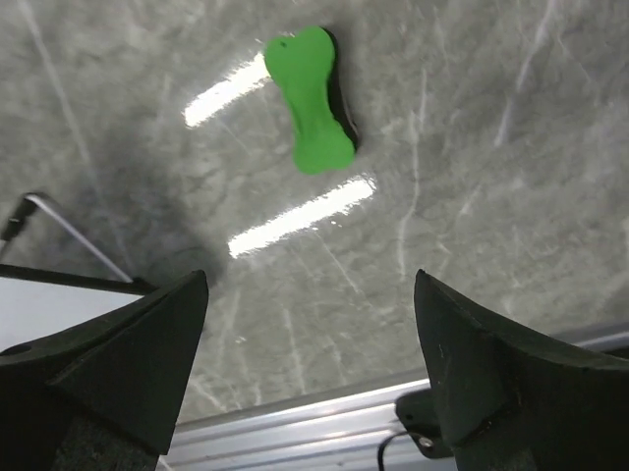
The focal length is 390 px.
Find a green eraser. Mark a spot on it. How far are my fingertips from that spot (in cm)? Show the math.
Where the fingertips would meet: at (308, 281), depth ~ 14.9 cm
Green eraser: at (302, 61), depth ~ 19.6 cm
Ahead = object depth - fingertip depth = 19.6 - 14.9 = 4.7 cm
Right of the fingertips ~ -0.5 cm
Down from the fingertips ~ -10.6 cm
Straight-line distance = sqrt(ahead**2 + right**2 + down**2) = sqrt(4.7**2 + (-0.5)**2 + (-10.6)**2) = 11.6 cm
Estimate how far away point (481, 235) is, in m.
0.238
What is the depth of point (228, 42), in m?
0.218
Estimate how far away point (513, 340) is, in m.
0.082
